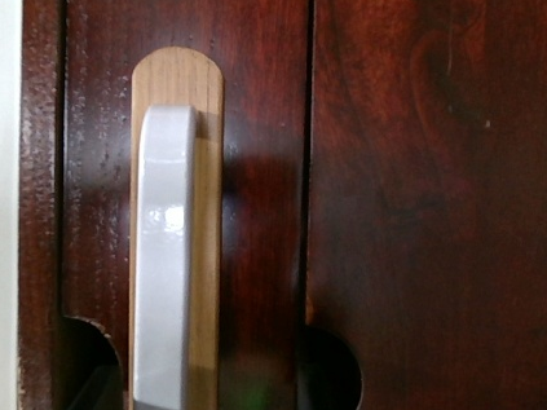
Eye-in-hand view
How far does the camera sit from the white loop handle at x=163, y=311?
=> 0.135 m
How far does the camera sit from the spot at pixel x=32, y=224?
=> 0.162 m
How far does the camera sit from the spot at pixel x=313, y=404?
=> 0.131 m
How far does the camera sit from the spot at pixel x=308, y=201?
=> 0.166 m
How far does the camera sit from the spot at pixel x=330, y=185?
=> 0.166 m
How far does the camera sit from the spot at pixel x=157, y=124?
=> 0.136 m
